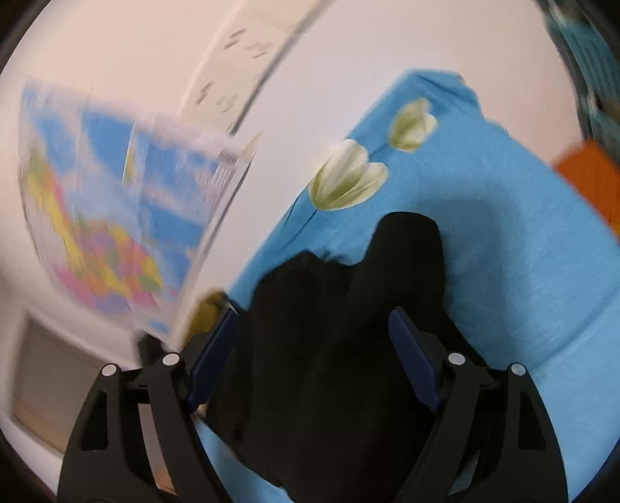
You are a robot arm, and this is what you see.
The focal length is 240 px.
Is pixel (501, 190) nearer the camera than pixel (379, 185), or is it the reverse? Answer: pixel (501, 190)
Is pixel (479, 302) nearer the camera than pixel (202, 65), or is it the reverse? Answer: pixel (479, 302)
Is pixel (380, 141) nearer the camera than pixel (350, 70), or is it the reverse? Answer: pixel (350, 70)
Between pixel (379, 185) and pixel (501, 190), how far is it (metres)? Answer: 0.169
